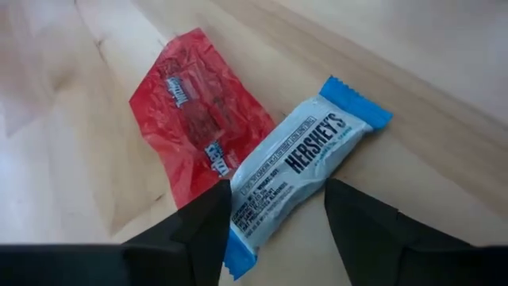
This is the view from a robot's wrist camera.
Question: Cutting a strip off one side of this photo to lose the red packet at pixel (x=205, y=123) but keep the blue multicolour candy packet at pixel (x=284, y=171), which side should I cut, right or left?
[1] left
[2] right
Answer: 1

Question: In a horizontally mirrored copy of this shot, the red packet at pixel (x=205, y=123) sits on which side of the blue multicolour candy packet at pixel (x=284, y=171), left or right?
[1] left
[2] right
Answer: 2

